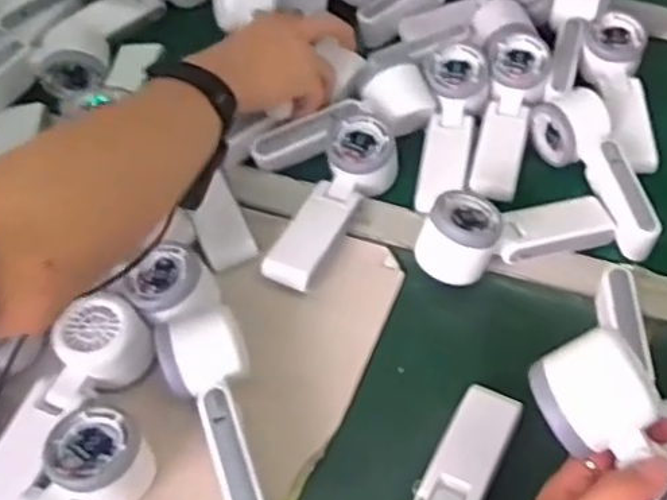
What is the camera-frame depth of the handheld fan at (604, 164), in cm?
66.3
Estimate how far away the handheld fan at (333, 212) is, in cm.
62.9
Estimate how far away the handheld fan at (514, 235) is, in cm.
62.1
